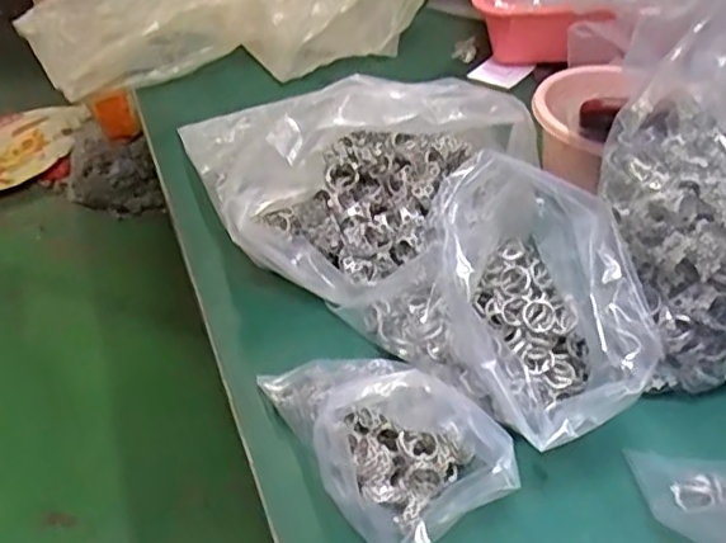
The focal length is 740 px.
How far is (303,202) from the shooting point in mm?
541

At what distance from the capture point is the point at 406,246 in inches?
20.96

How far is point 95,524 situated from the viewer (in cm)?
121.6

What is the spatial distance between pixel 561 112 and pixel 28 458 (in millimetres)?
1121

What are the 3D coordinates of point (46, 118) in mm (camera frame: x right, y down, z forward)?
(-748, -361, 1752)

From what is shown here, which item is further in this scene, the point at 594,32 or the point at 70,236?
the point at 70,236

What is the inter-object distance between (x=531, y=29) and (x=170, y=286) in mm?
965

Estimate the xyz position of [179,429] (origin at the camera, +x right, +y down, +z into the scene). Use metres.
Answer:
(-0.320, 0.276, 1.296)

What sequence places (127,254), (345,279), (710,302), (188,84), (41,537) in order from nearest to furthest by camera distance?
1. (710,302)
2. (345,279)
3. (188,84)
4. (41,537)
5. (127,254)

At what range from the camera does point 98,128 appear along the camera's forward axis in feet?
5.265

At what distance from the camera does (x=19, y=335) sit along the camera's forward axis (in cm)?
146.9

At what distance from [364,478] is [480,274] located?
156 millimetres

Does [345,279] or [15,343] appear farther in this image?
[15,343]

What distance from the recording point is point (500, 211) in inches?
18.12

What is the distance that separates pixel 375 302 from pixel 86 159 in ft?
4.312

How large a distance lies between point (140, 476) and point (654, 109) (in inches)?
42.45

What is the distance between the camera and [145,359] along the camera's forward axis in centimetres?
141.6

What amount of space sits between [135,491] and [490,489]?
1.012 metres

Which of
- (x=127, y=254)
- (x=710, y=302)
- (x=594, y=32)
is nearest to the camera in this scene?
(x=710, y=302)

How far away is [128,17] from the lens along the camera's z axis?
33.99 inches

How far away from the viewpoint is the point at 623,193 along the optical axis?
0.466 metres

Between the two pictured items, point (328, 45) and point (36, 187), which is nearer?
point (328, 45)

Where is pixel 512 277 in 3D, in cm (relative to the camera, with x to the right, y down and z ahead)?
(9.4, 0.4, 46.7)
